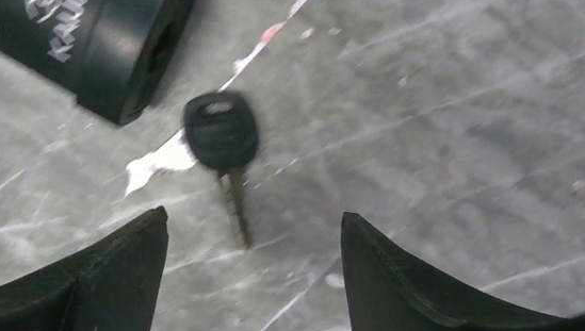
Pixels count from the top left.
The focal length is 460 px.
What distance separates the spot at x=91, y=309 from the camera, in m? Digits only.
0.085
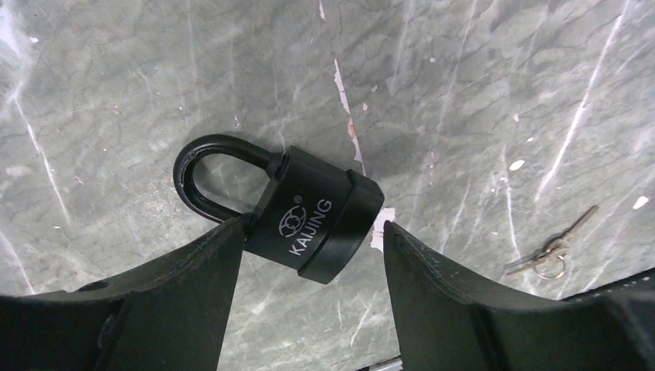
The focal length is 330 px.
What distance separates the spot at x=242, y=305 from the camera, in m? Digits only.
0.201
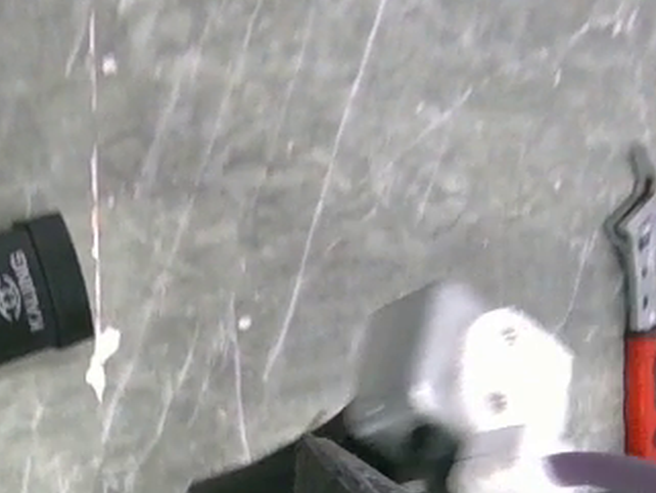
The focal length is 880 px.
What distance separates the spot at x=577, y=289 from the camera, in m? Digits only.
0.643
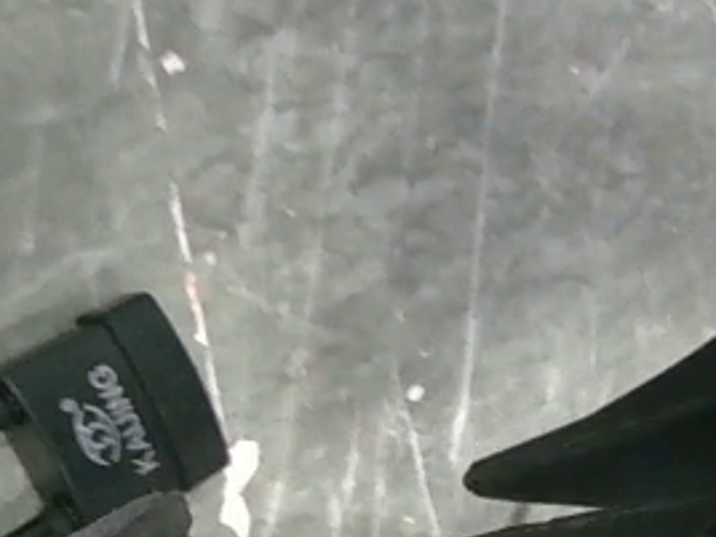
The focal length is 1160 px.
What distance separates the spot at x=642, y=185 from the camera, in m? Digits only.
0.535
